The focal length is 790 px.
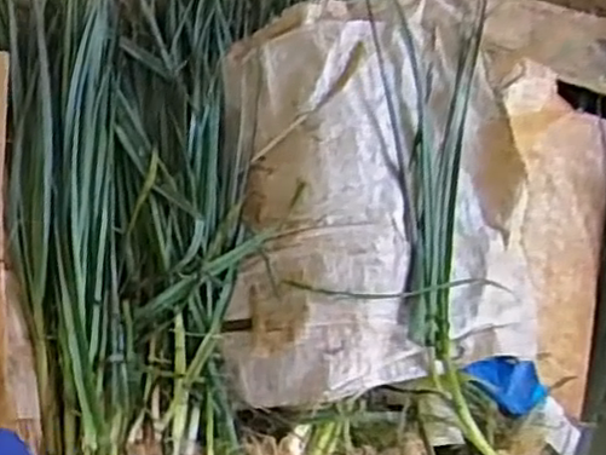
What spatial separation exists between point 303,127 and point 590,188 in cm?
41.6

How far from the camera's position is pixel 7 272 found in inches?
31.31

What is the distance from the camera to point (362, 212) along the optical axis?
0.847m

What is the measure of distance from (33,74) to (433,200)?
492mm

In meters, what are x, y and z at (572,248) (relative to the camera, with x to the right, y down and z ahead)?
(0.322, 0.027, 1.011)

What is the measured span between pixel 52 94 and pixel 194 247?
26.9cm

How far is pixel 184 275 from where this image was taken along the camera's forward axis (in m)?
0.805

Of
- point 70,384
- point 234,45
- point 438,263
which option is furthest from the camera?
point 234,45

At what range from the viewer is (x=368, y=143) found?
2.900ft

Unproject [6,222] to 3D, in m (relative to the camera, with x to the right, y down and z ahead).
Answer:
(-0.321, -0.007, 0.825)

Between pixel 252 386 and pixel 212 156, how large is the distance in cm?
25.7

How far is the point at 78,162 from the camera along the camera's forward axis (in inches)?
33.59

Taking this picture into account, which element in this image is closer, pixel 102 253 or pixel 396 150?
pixel 102 253

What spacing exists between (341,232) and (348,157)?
8.5 centimetres

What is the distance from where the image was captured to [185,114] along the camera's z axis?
2.983 feet

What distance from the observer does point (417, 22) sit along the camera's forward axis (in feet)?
3.213

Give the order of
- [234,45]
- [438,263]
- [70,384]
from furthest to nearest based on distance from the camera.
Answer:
[234,45] → [438,263] → [70,384]

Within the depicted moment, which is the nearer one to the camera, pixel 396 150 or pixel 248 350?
pixel 248 350

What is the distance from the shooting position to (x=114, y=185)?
2.835ft

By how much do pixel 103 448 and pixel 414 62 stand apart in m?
0.557

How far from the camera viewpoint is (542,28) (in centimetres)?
147.6

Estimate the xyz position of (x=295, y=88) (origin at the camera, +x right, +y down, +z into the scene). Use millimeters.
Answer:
(-10, -156, 910)

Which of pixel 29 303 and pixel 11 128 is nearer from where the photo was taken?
pixel 29 303
